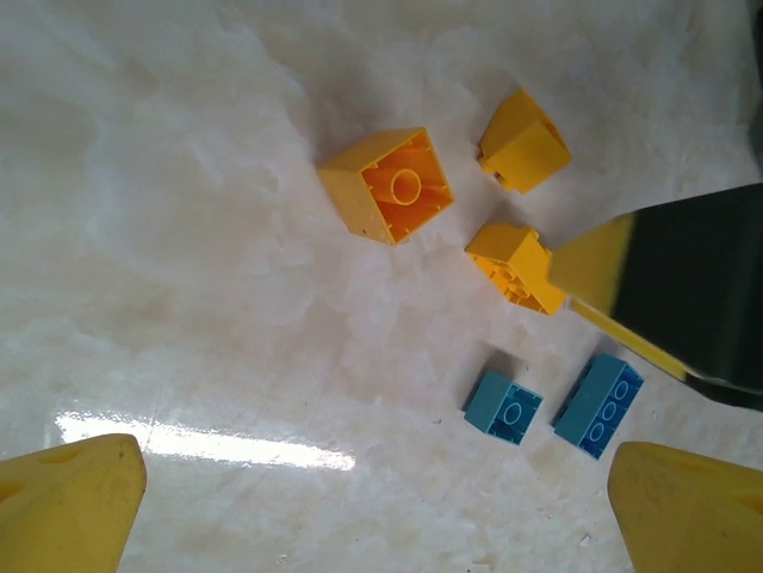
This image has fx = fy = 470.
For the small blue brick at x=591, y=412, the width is four centimetres.
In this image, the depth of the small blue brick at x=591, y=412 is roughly thirty centimetres.
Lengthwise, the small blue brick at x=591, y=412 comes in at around six centimetres.
